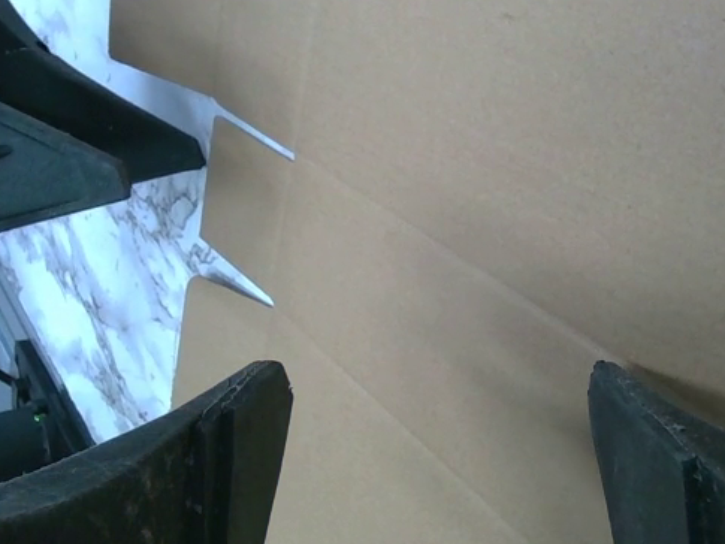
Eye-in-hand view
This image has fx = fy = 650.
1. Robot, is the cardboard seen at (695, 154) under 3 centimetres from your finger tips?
No.
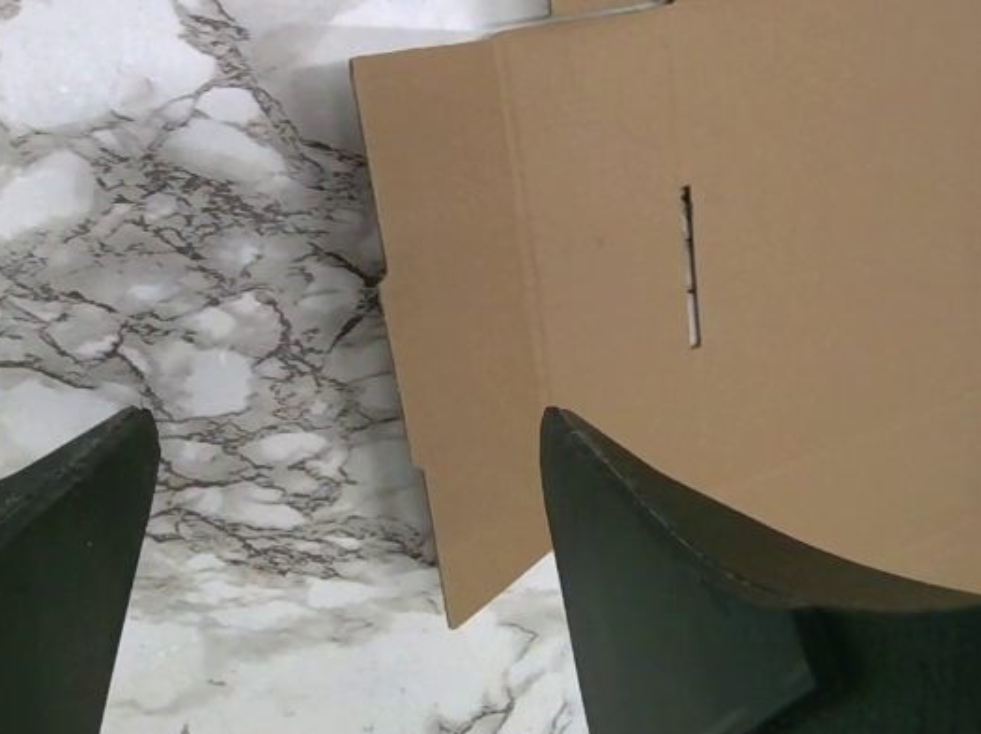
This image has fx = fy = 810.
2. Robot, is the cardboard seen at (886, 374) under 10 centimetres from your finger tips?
No.
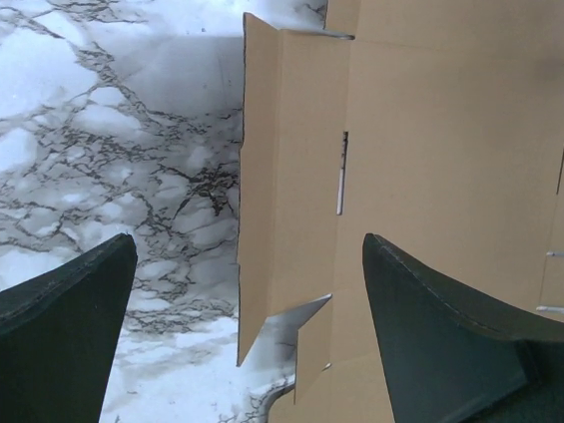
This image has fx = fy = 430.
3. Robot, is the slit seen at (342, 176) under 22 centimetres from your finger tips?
Yes.
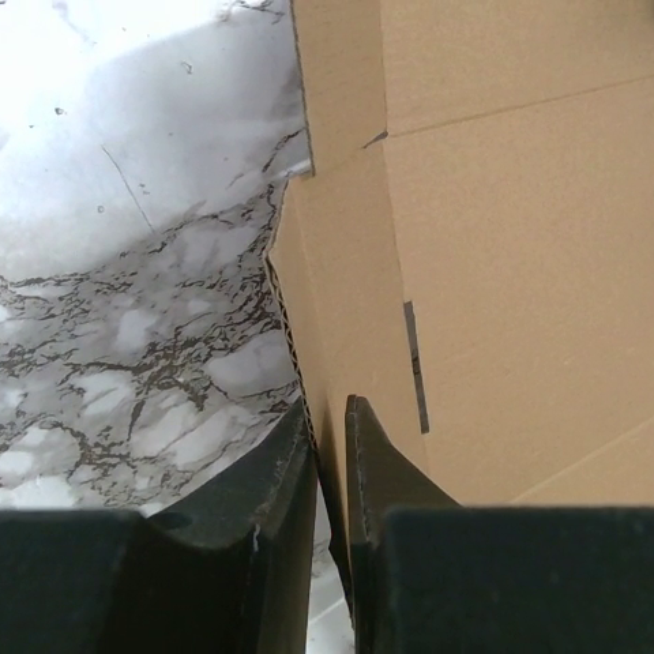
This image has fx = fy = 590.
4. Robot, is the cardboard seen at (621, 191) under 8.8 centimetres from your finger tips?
No.
